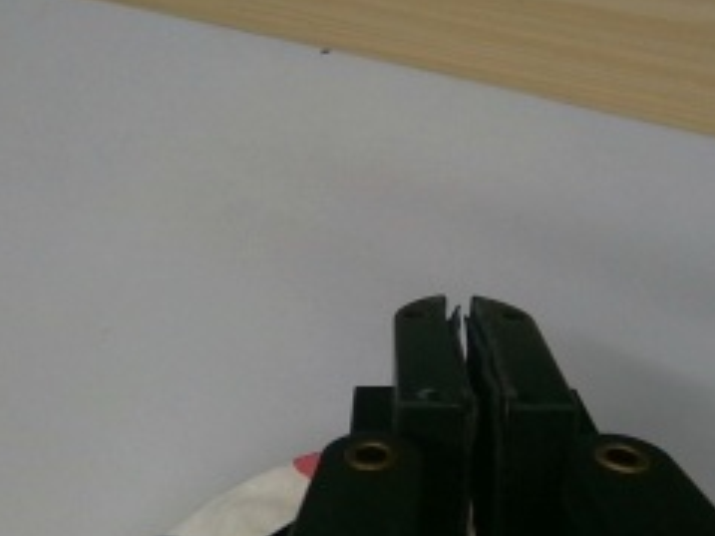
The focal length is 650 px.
The surface at (x=375, y=528) or the wooden tabletop located at (x=656, y=46): which one is nearer the camera?
Answer: surface at (x=375, y=528)
What distance is the cloth located at (x=252, y=507) from the camera at, in inches? Leave out the unit.
Answer: 5.1
If I'm looking through this camera, how far away is the surface at (x=701, y=327), in inches? Leave out the unit.
Answer: 6.0
In terms of distance to the camera, which is greater: the surface at (x=285, y=253) or the surface at (x=626, y=327)?
Answer: surface at (x=285, y=253)
Estimate the distance that separates the wooden tabletop located at (x=656, y=46) and the cloth located at (x=252, y=507). Measure in inches. Leave out the unit.
Answer: 8.5
What's the camera-distance offset of the surface at (x=97, y=226) beyond the surface at (x=309, y=441), in inches? Leave out the unit.
Answer: 2.5
